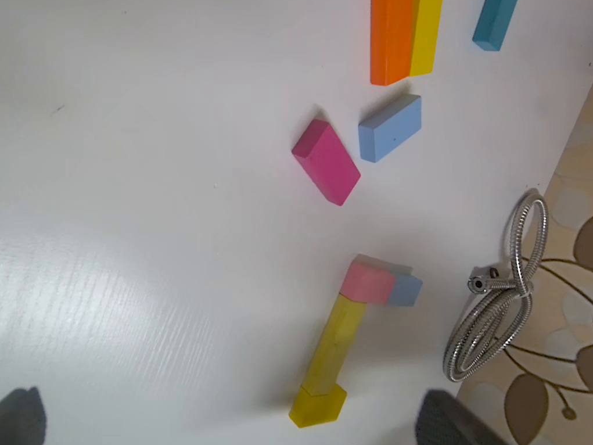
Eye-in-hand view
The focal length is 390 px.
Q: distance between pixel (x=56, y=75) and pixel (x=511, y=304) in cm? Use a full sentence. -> Between pixel (x=56, y=75) and pixel (x=511, y=304), the distance is 66.2 cm.
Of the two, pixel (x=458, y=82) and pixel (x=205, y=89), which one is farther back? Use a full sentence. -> In terms of distance to the camera, between pixel (x=458, y=82) and pixel (x=205, y=89) the larger belongs to pixel (x=458, y=82).
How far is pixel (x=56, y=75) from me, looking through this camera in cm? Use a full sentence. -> Pixel (x=56, y=75) lies at roughly 15.0 cm from the camera.
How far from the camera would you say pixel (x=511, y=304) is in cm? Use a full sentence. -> Relative to the camera, pixel (x=511, y=304) sits at a depth of 64.1 cm.
